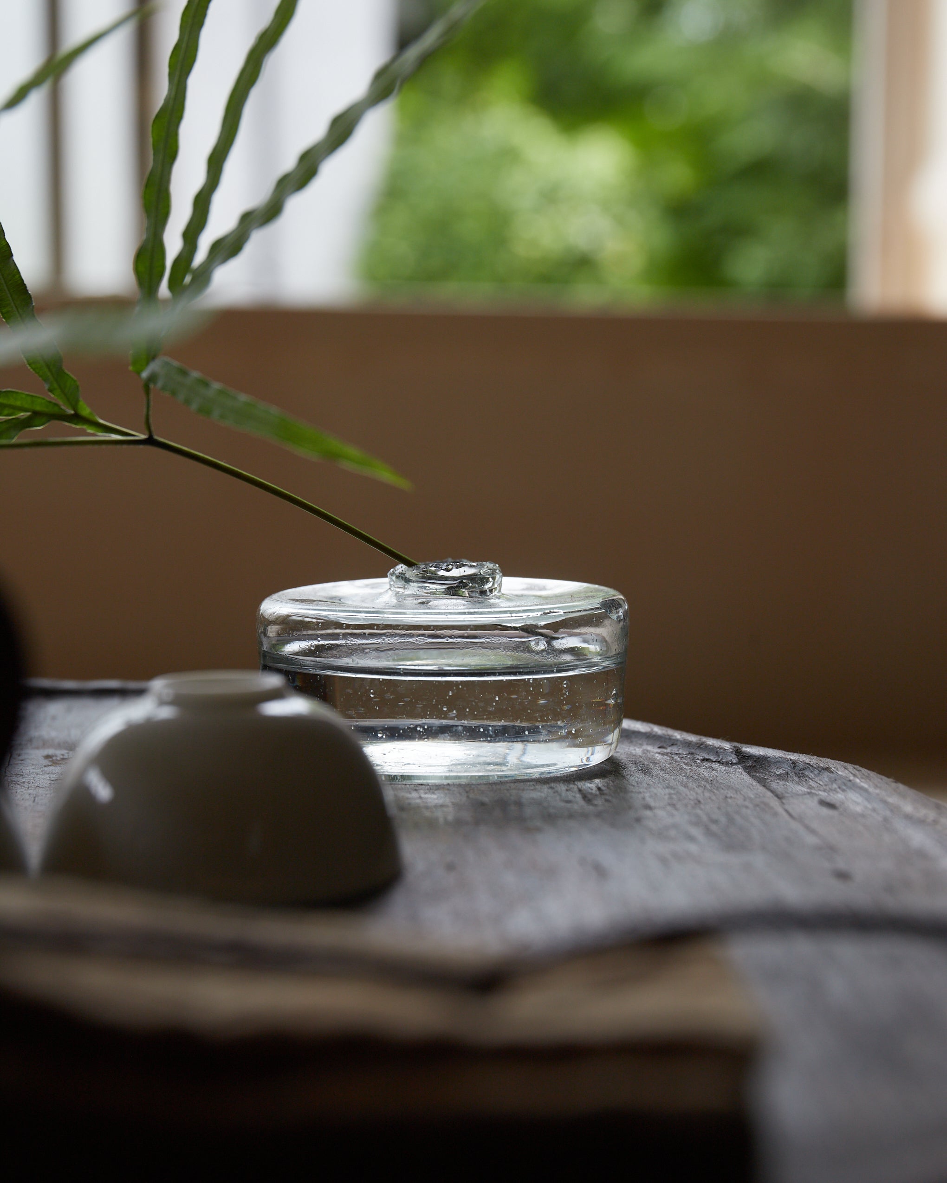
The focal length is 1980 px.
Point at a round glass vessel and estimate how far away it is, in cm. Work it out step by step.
Position in the image: (457, 666)
Opposite edges: (258, 634), (620, 691)
Size in the image = sqrt((620 - 258)^2 + (691 - 634)^2) = 366 px
Physical size: about 12.4 cm
Distance from the camera = focal length * physical size / size in the image = 1980 * 12.4 / 366 = 67.1 cm
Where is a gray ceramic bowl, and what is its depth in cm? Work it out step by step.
Position in the image: (225, 795)
Opposite edges: (61, 784), (385, 809)
Size in the image = sqrt((385 - 61)^2 + (809 - 784)^2) = 325 px
Physical size: about 8.8 cm
Distance from the camera = focal length * physical size / size in the image = 1980 * 8.8 / 325 = 53.6 cm
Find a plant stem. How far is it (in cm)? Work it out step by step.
Position in the image: (276, 492)
Opposite edges: (139, 438), (413, 561)
Size in the image = sqrt((413 - 139)^2 + (561 - 438)^2) = 300 px
Physical size: about 9.7 cm
Distance from the camera = focal length * physical size / size in the image = 1980 * 9.7 / 300 = 64.0 cm
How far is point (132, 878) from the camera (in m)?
0.527
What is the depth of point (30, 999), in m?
0.442
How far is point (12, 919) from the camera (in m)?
0.463
